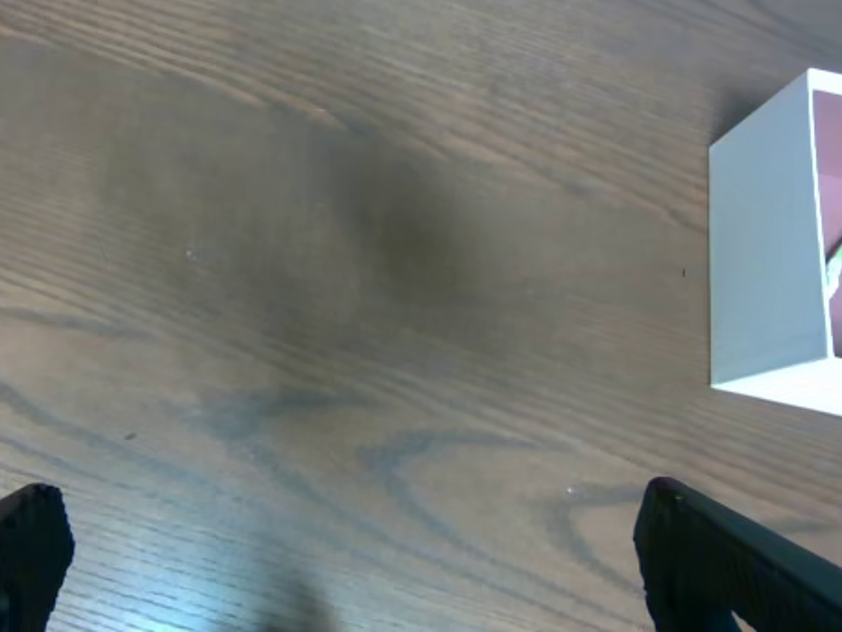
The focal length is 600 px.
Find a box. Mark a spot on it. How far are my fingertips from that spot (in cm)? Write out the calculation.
Where the fingertips would meet: pixel (334, 512), depth ≈ 9.5 cm
Box: pixel (787, 169), depth ≈ 36.4 cm
Ahead = object depth - fingertip depth = 36.4 - 9.5 = 26.9 cm
Right of the fingertips ≈ 27.5 cm
Down from the fingertips ≈ -11.4 cm
Total distance = sqrt(ahead^2 + right^2 + down^2) = sqrt(26.9^2 + 27.5^2 + (-11.4)^2) = 40.1 cm
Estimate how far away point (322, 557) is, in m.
0.340
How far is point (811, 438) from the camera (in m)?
0.394
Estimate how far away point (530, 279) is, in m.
0.405
